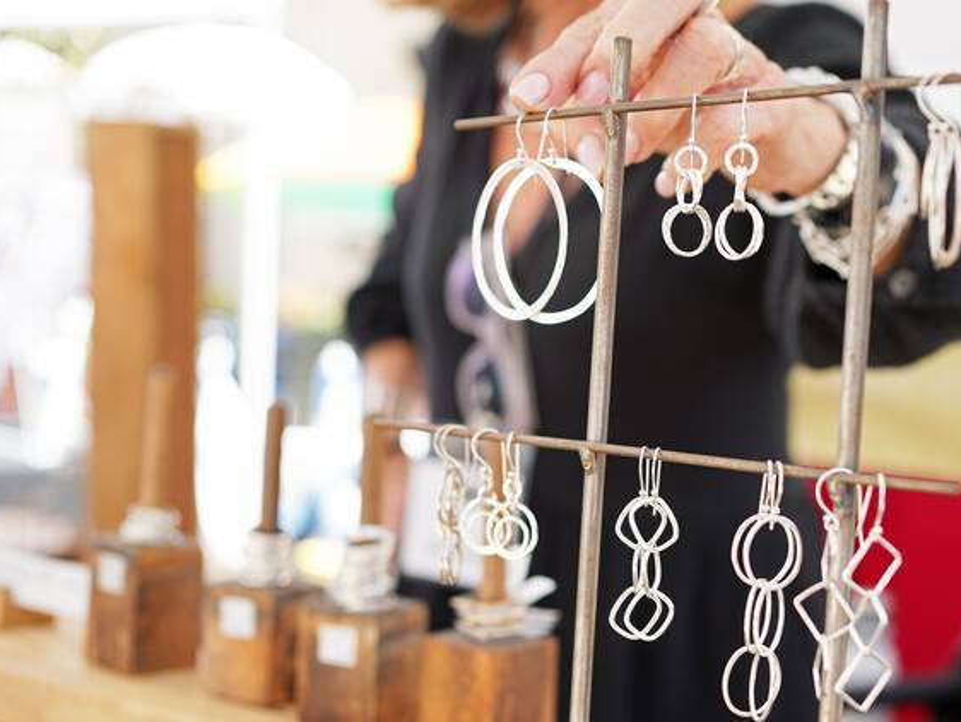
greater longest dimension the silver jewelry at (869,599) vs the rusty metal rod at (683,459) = the rusty metal rod
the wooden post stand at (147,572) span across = 5.1 cm
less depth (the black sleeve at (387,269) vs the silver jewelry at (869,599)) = the silver jewelry
